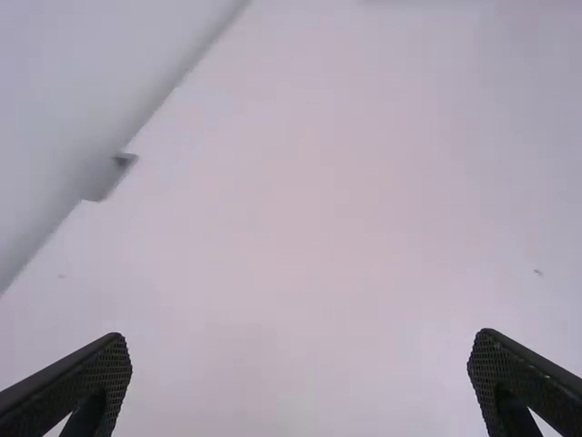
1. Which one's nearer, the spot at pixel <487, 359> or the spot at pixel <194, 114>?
spot at pixel <487, 359>
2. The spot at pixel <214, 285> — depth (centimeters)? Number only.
26.4
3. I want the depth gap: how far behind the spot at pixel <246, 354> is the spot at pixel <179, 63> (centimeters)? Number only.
23.7
